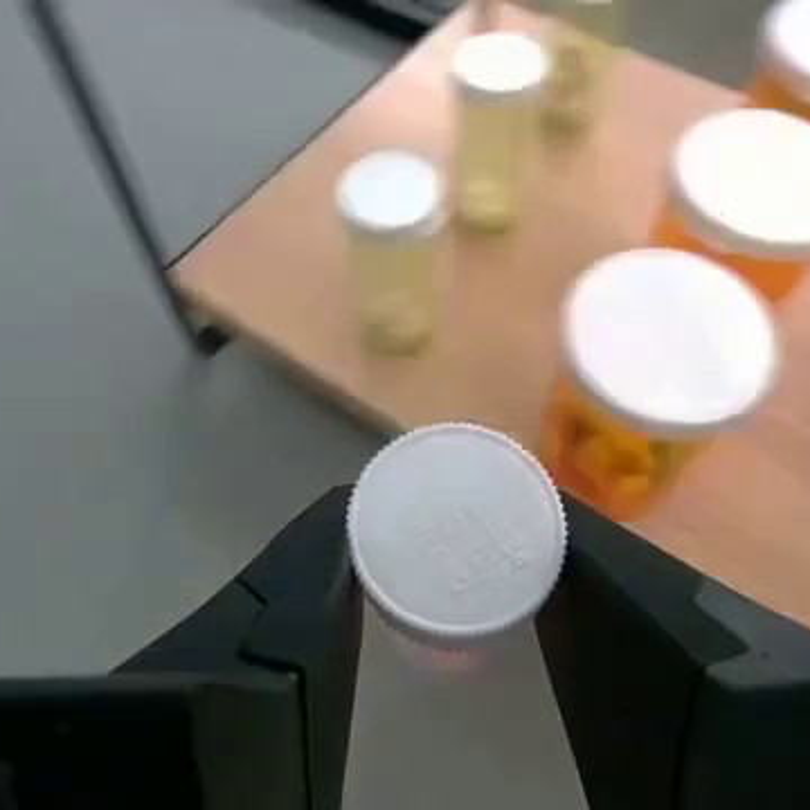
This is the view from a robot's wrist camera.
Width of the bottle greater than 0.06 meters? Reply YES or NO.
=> NO
